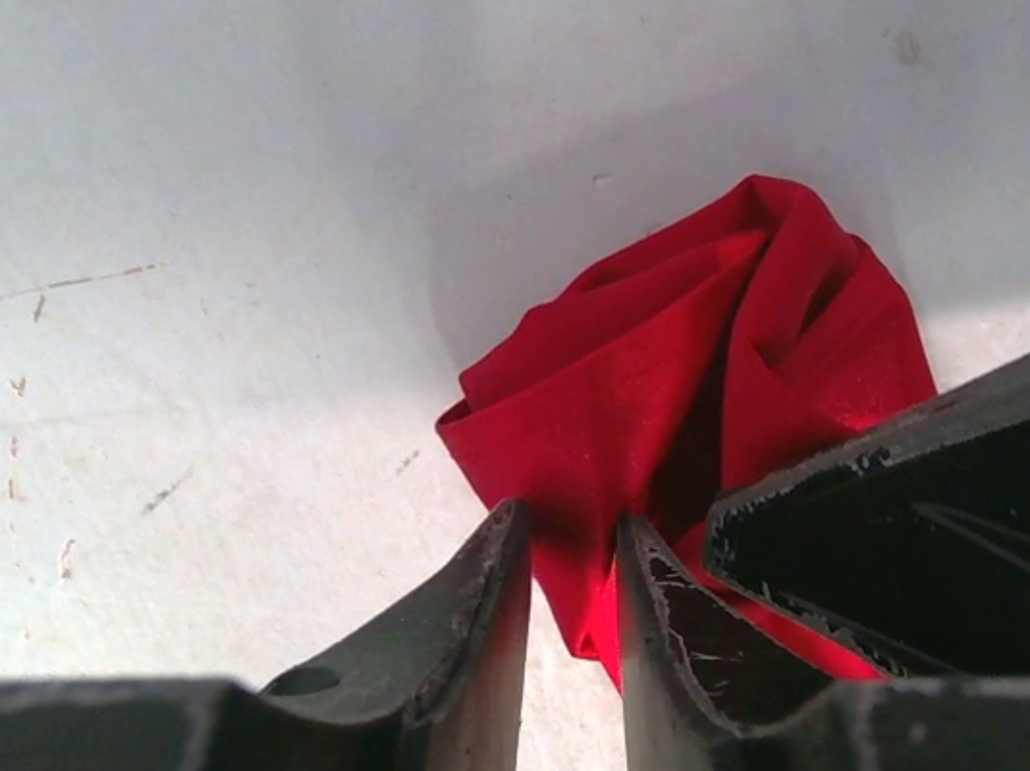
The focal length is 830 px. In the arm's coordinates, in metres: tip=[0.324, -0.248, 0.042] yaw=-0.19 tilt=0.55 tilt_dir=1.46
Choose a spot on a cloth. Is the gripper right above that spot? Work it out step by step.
Cloth: pixel (722, 349)
Where the gripper would land: (566, 534)
Gap right in the image ≈ 0.025 m
Gap up in the image ≈ 0.034 m
Image right, in the arm's axes = (cos(yaw), sin(yaw)) = (cos(-0.19), sin(-0.19)) = (0.982, -0.189)
Image up, in the arm's axes = (-sin(yaw), cos(yaw)) = (0.189, 0.982)
Move = gap right × image right + gap up × image up = 0.025 × (0.982, -0.189) + 0.034 × (0.189, 0.982) = (0.031, 0.029) m
Goal = tip + move = (0.324, -0.248) + (0.031, 0.029) = (0.355, -0.219) m
Length of the move = √(0.031² + 0.029²) = 0.042 m
Lined up (within 0.02 m)? 0.042 ≥ 0.02, so no
